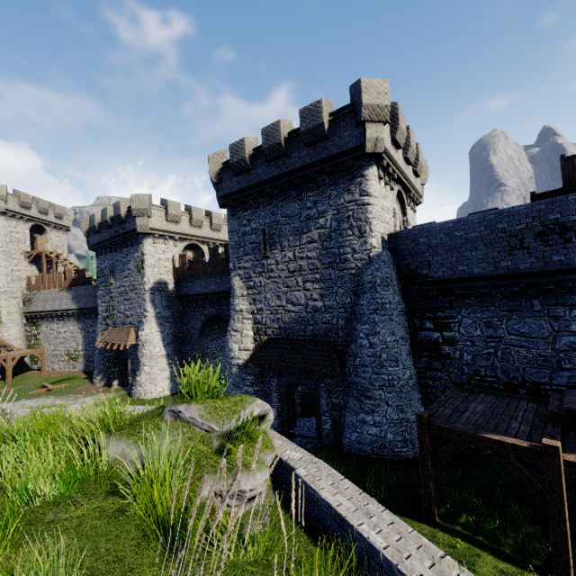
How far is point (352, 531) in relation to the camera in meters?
3.33

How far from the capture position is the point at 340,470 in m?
11.5

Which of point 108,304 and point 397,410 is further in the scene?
point 108,304

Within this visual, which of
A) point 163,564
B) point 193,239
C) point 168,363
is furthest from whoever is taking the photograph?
point 193,239

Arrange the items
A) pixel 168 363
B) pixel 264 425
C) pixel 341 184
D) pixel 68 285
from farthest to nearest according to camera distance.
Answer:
pixel 68 285, pixel 168 363, pixel 341 184, pixel 264 425

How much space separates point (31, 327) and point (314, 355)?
1634 inches

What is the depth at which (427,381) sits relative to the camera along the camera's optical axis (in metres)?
13.9

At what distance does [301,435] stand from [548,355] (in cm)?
1171

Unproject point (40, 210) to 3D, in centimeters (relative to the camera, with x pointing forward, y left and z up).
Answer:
(4000, 3431, 1081)

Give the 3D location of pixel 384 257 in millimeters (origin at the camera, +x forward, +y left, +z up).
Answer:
(13516, -4540, 1415)

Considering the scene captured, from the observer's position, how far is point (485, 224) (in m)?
11.7

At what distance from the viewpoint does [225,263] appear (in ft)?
74.5

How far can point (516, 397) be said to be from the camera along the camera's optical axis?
33.5 feet

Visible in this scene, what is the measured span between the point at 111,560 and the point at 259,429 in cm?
269

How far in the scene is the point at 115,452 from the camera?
4645mm

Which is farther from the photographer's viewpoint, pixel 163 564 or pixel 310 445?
pixel 310 445

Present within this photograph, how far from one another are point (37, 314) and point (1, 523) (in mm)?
43600

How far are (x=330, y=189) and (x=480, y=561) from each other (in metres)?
14.4

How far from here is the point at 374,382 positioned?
12.7 metres

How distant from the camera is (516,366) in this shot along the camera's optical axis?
11.5m

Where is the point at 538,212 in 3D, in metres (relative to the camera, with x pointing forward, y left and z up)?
(10.55, -9.18, 2.75)

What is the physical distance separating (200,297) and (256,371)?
10.4 meters

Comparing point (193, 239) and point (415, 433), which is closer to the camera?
point (415, 433)
